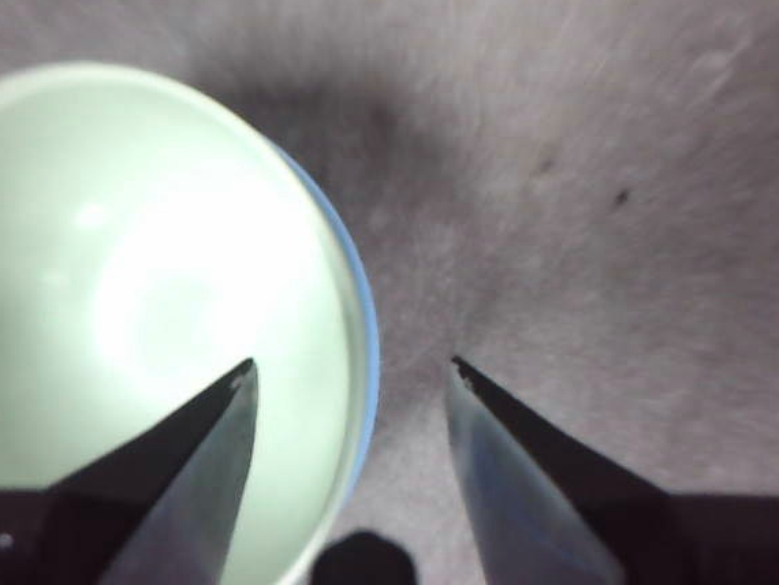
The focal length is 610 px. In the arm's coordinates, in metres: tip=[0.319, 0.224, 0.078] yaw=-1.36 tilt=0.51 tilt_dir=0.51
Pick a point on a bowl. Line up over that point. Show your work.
Bowl: pixel (116, 243)
Spot straight below the gripper: (361, 369)
Gap right in the image: about -0.087 m
Gap up in the image: about 0.037 m
Image right, in the arm's axes = (cos(yaw), sin(yaw)) = (cos(-1.36), sin(-1.36)) = (0.209, -0.978)
Image up, in the arm's axes = (-sin(yaw), cos(yaw)) = (0.978, 0.209)
Move = gap right * image right + gap up * image up = -0.087 * (0.209, -0.978) + 0.037 * (0.978, 0.209) = (0.018, 0.093) m
New position = tip + move = (0.319, 0.224) + (0.018, 0.093) = (0.337, 0.317) m
Length of the move = sqrt(0.018^2 + 0.093^2) = 0.095 m
Lined up before moving (within 0.02 m)? 0.095 >= 0.02, so no
